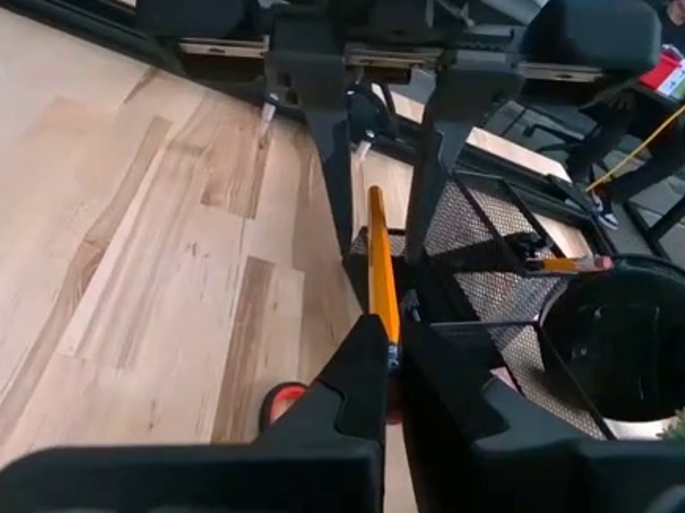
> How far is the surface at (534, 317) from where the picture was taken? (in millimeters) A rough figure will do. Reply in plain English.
The surface at (534, 317) appears at a camera distance of 361 millimetres.
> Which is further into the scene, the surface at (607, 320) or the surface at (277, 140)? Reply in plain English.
As for the surface at (607, 320) and the surface at (277, 140), the farther away is the surface at (277, 140).
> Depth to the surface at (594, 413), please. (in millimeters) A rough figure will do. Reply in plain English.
From where the picture was taken, the surface at (594, 413) is about 337 millimetres away.
